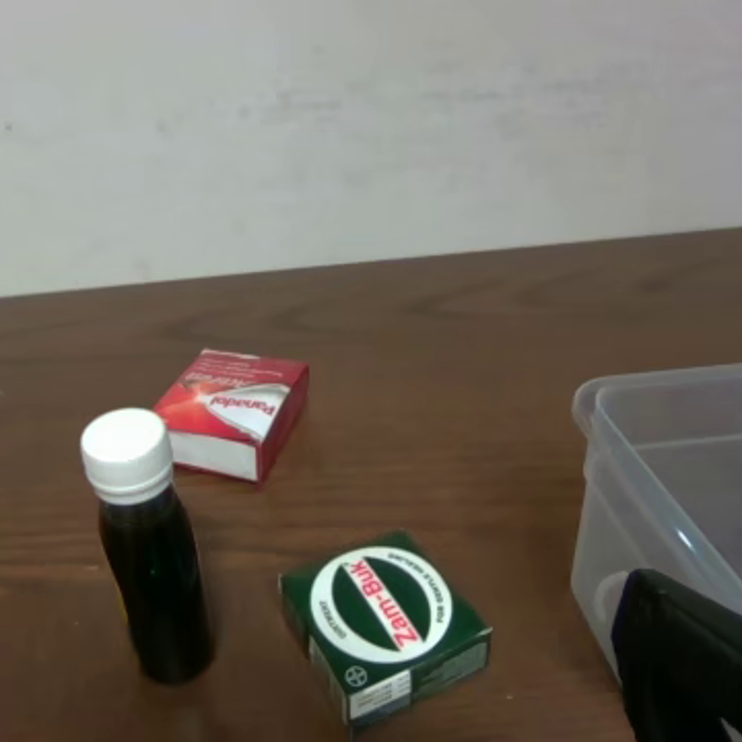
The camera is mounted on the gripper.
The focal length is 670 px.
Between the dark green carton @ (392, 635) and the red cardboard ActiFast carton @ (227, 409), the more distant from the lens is the red cardboard ActiFast carton.
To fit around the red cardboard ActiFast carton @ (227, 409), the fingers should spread 76 mm.
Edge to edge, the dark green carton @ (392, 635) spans 61 mm.
